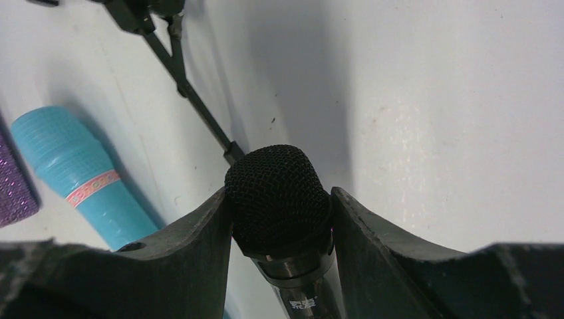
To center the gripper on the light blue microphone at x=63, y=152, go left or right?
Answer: Left
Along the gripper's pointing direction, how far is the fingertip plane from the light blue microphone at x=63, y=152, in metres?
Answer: 0.046 m
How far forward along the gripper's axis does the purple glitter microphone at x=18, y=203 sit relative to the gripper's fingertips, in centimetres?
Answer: 4.3 cm
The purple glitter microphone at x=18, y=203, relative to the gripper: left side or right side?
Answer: Left
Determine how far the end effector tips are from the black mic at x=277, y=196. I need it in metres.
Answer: 0.024 m
